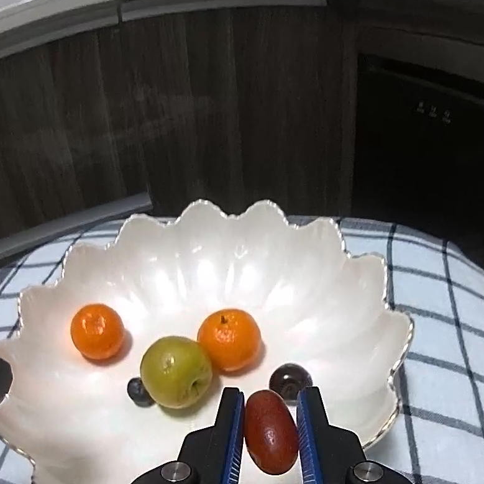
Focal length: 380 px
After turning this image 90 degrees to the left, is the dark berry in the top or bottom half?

bottom

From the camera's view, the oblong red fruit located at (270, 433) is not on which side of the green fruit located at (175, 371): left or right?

left

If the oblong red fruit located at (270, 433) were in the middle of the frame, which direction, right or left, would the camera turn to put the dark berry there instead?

left

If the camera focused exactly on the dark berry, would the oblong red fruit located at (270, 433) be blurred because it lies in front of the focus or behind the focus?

in front of the focus

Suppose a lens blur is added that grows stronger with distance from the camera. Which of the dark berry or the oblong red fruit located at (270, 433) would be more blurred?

the dark berry

